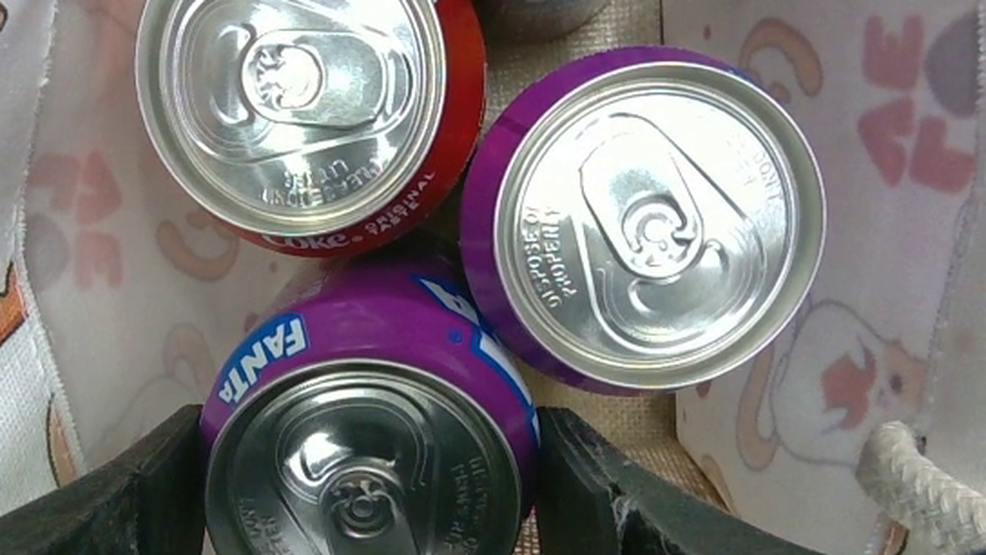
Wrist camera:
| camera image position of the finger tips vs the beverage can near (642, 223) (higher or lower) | lower |
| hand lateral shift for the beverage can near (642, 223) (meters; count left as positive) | -0.05 |
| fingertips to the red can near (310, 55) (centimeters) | 7 |
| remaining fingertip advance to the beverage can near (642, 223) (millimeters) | 8 |
